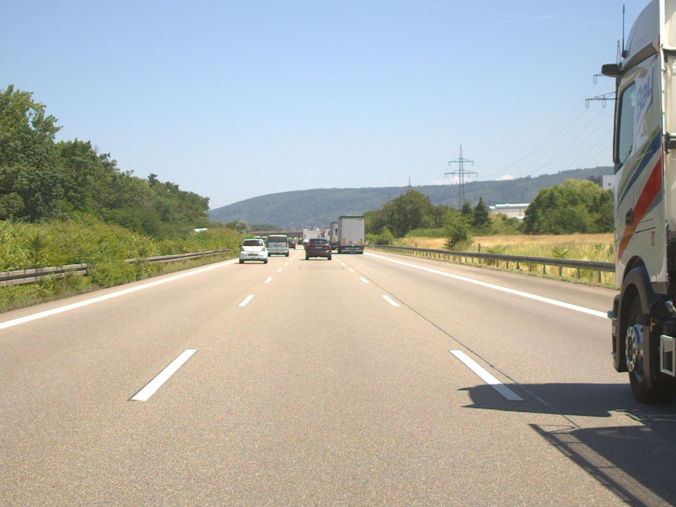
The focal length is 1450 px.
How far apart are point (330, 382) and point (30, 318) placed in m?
12.6

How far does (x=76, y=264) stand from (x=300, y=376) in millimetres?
23005

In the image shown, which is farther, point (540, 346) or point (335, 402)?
point (540, 346)

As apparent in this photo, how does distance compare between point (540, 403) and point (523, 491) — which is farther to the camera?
point (540, 403)

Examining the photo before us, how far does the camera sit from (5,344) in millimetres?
20217

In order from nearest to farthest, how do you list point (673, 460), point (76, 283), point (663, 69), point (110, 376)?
point (673, 460) < point (663, 69) < point (110, 376) < point (76, 283)

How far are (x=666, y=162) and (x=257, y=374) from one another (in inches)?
220

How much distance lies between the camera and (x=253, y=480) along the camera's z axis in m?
9.17

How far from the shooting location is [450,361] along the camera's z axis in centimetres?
1790

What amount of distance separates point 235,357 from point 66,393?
4442mm

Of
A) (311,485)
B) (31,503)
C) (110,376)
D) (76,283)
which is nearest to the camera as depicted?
(31,503)

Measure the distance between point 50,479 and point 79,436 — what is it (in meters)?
1.99

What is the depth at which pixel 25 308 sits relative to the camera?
30.0m

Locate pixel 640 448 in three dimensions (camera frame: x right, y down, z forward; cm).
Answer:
(221, 142, 1068)

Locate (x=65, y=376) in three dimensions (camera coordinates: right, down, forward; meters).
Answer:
(-2.96, 1.33, 15.75)

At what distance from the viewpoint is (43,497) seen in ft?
28.0

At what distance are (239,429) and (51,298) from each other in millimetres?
22338

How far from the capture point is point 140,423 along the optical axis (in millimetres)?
11892

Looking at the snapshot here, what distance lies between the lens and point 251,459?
10025 millimetres

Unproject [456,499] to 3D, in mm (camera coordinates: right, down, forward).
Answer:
(689, 1427, 8498)

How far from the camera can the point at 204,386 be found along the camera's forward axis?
14891 millimetres

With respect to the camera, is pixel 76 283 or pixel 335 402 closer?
pixel 335 402

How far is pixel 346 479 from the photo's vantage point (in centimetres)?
921
